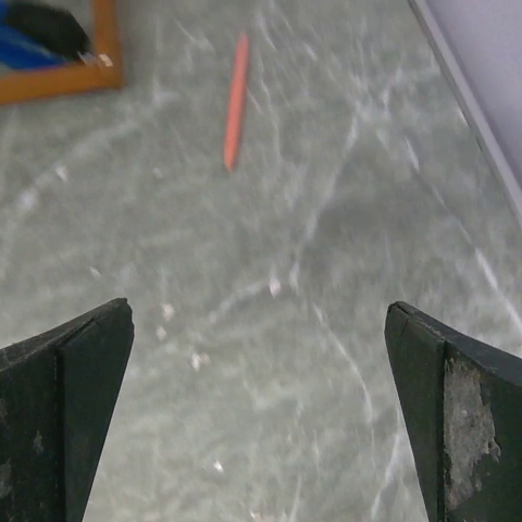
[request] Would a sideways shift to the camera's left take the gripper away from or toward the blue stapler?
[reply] Toward.
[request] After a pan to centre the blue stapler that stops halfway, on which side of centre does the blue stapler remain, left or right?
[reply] Left.
